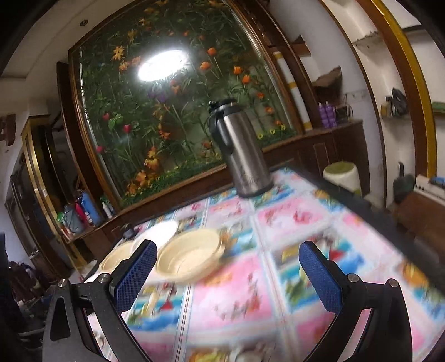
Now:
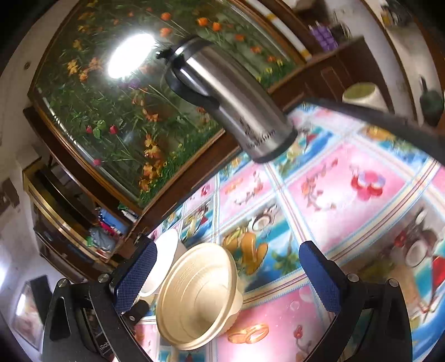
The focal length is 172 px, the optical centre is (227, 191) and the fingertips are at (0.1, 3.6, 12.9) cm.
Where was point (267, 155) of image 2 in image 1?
[249, 193]
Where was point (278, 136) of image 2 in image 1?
[260, 183]
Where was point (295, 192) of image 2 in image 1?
[261, 216]
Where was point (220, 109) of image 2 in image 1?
[231, 156]
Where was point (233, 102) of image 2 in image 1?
[240, 154]
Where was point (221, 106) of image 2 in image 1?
[232, 154]
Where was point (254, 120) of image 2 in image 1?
[249, 169]
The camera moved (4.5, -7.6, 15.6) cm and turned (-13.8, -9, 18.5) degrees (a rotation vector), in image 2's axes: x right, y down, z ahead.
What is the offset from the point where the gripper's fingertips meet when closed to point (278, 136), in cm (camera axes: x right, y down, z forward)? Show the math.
In image 1: (260, 183)
Lens distortion: too large to triangulate
Estimated depth ≈ 31.1 cm
Right of the camera ≈ 10.0 cm
Down from the camera ≈ -10.8 cm
From the fingertips = (right, down, depth) - fingertips = (10.0, -10.8, 31.1) - (0.1, 3.6, 12.9) = (9.9, -14.4, 18.2) cm
Would closing now pinch that exact spot? no
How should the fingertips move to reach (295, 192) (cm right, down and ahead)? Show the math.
In image 1: (261, 216)
Lens distortion: small
Corrected for the turn = (261, 216) rotated by (13.8, 9, -18.5) degrees = (290, 158)
Parallax in y = 158 - 192 = -34 px
Pixels from centre = 158 - 191 = -33 px
Depth = (focal length · move down - pixels from centre · move ahead) / parallax = (172 · (-7.6) - (-33) · 15.6) / (-34) = (-1307.2 - (-514.8)) / (-34) = -792.4 / (-34) = 23.3 cm
Right of the camera ≈ 9.9 cm
Down from the camera ≈ 0.1 cm
From the fingertips = (right, down, depth) - fingertips = (9.9, 0.1, 23.3) - (0.1, 3.6, 12.9) = (9.8, -3.5, 10.4) cm
Would closing now pinch that exact spot? no
